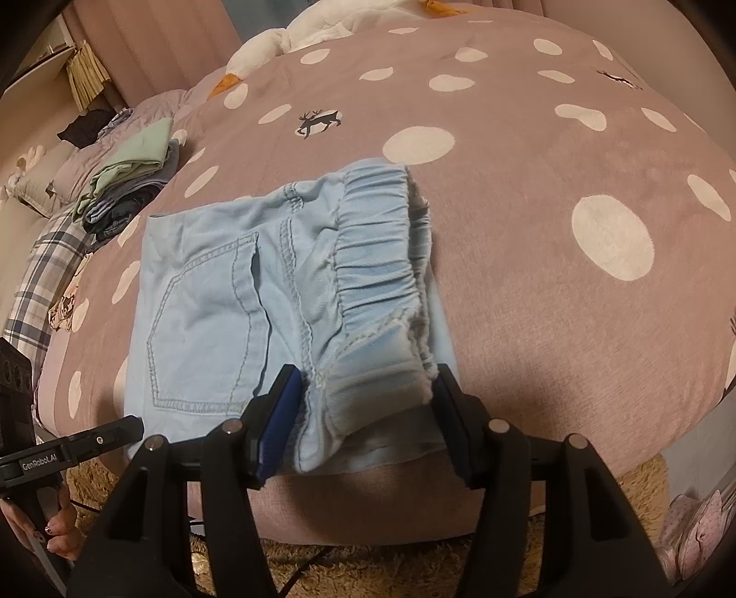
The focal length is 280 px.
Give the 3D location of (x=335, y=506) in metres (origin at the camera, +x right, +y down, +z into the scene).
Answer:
(-0.015, 0.094, 0.104)

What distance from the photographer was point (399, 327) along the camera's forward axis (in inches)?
3.66

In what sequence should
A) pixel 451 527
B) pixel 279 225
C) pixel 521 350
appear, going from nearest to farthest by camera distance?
pixel 451 527 < pixel 521 350 < pixel 279 225

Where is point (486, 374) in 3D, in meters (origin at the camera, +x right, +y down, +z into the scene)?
(0.053, 0.033, 0.115)

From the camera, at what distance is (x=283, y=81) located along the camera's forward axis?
0.435 meters

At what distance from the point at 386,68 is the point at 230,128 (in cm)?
33.0

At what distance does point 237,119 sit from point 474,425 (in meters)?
0.645

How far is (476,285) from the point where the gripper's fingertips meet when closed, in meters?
0.071

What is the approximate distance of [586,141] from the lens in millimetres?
173

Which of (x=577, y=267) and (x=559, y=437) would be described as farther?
(x=577, y=267)

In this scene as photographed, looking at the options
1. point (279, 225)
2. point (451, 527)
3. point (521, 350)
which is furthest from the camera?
point (279, 225)

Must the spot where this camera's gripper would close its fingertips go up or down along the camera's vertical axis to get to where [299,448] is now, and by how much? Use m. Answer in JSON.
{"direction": "down", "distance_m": 0.021}

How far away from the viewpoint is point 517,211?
15.6 centimetres

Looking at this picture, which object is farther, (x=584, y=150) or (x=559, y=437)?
(x=584, y=150)

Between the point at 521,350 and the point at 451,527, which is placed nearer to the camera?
the point at 451,527

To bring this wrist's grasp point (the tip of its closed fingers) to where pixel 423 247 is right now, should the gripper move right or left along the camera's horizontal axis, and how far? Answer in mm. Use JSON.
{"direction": "right", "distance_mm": 26}

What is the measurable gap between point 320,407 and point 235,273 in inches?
3.85

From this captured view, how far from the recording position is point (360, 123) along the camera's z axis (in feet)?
0.925

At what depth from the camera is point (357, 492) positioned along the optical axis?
105 mm

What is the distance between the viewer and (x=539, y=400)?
10.2 cm

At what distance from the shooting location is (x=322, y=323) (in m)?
0.118

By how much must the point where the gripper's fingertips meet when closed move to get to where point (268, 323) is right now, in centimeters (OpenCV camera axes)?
(-5.3, -2.5, 1.1)

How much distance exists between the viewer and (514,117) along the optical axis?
0.215m

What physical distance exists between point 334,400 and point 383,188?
95 mm

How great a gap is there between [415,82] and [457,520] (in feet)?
1.586

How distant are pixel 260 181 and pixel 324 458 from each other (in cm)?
27.7

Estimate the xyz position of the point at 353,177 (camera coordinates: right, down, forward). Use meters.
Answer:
(-0.008, -0.061, 0.131)
